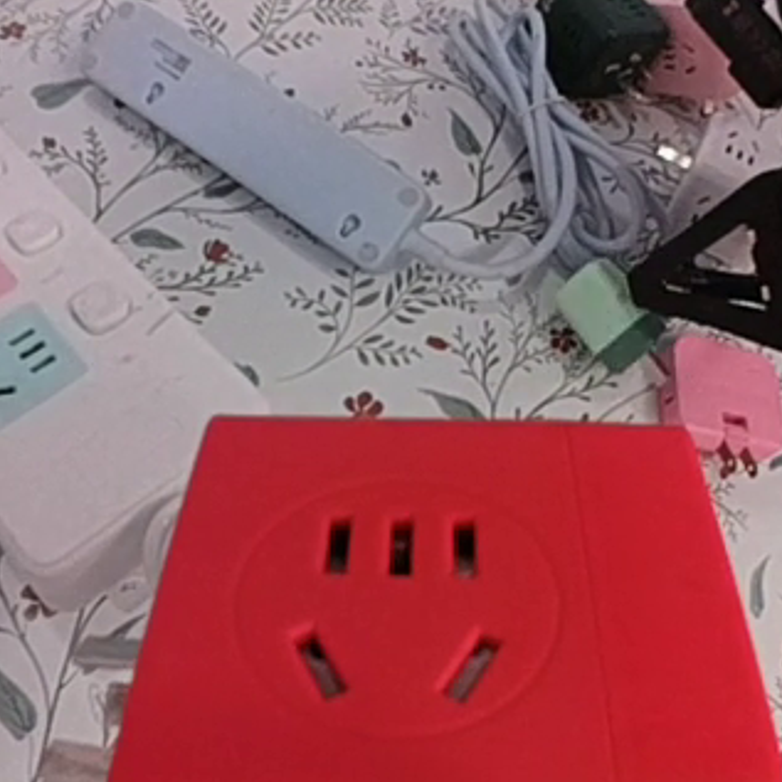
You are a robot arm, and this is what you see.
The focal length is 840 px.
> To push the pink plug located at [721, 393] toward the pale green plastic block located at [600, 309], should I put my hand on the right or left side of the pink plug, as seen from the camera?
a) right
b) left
a)
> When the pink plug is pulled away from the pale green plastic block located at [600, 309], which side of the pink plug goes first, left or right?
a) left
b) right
b)
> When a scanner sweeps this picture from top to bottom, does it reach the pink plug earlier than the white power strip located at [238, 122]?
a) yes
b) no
b)
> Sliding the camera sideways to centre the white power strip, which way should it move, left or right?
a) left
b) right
a)
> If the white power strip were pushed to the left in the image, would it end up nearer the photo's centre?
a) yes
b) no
b)
